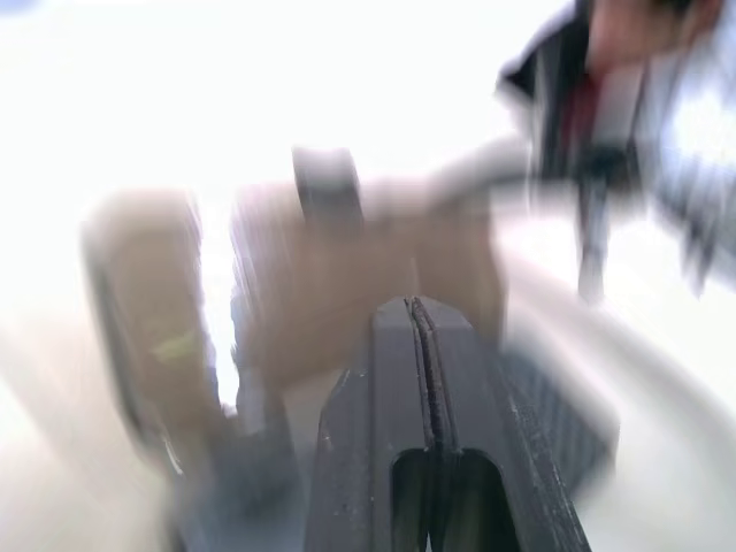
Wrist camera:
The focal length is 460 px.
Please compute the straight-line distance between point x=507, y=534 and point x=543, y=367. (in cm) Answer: About 23.2 centimetres
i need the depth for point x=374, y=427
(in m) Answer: About 0.058 metres
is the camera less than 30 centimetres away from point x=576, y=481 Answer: Yes
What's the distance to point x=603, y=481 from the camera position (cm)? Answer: About 22.5 centimetres
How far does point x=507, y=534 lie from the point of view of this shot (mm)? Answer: About 52 millimetres
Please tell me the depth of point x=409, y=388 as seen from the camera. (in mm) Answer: About 63 millimetres
